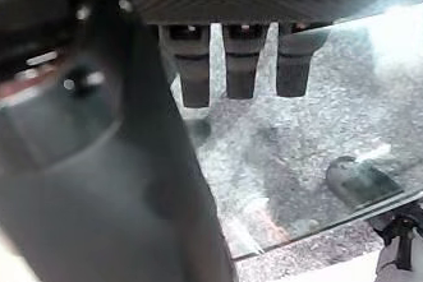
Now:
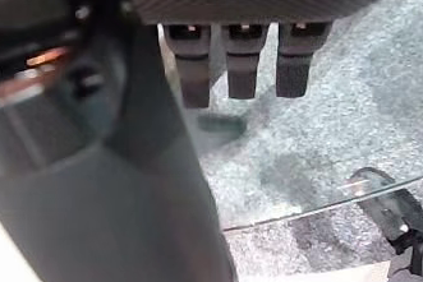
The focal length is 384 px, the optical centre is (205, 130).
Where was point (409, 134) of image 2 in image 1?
[383, 116]
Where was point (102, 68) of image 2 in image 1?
on the gripper
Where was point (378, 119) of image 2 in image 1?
[349, 104]
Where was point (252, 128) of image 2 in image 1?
[217, 129]
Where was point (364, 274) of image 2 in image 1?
[355, 269]
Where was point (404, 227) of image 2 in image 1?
[390, 215]
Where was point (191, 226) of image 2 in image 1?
on the gripper
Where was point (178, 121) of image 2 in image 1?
on the gripper
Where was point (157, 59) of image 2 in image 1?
on the gripper
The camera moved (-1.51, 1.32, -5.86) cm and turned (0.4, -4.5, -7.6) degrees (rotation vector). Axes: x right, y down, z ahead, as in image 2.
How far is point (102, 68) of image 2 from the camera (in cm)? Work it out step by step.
Same point in image 1: it moves with the camera, so can't triangulate
Depth ~ 6.1 cm
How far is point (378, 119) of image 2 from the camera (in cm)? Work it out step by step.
Same point in image 1: (349, 104)
Lens distortion: small
With the camera's turn undone = (349, 104) rotated by (-0.4, 4.5, 7.6) degrees = (386, 128)
Disparity in y = 128 - 119 = 9 px, too small to triangulate
Depth ~ 60.6 cm
